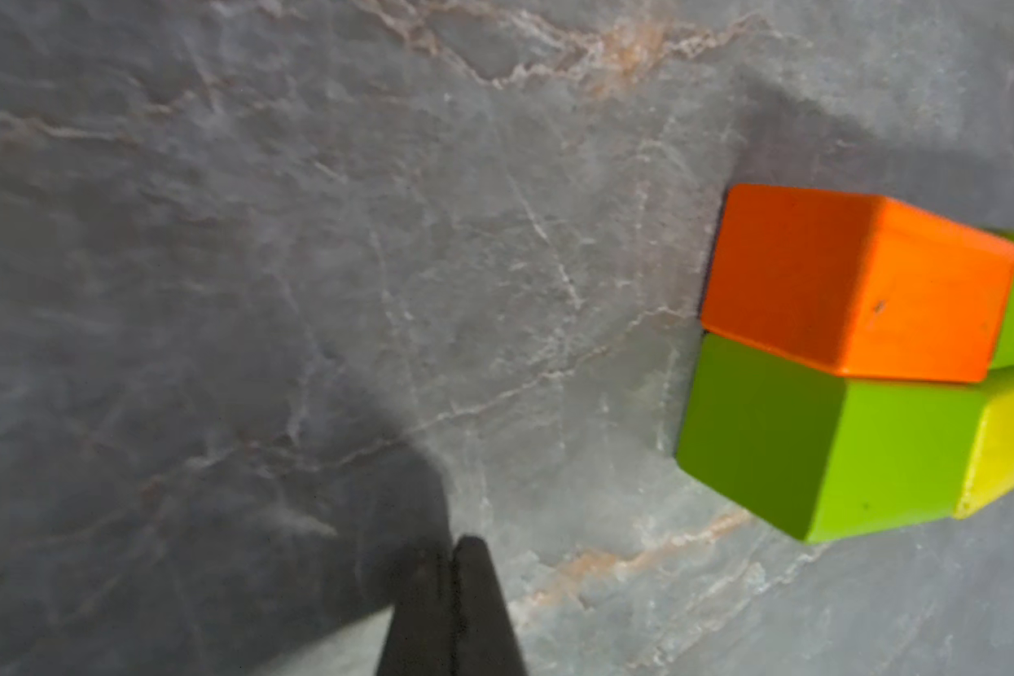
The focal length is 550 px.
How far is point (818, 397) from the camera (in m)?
0.098
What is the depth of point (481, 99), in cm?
8.7
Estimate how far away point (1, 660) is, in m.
0.070
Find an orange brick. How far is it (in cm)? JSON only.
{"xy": [858, 285], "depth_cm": 9.3}
